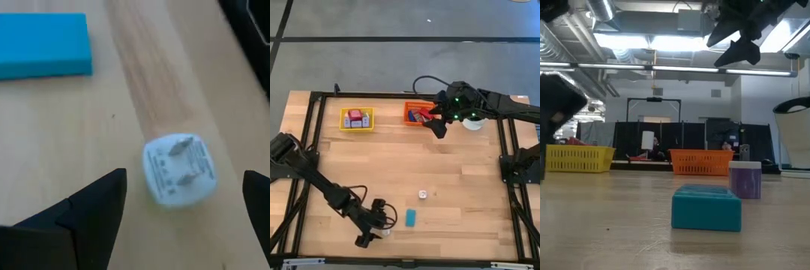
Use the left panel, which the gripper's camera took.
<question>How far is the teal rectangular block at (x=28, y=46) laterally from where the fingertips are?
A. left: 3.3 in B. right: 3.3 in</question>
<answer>A</answer>
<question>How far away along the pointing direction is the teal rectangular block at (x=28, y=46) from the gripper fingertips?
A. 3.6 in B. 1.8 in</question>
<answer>B</answer>
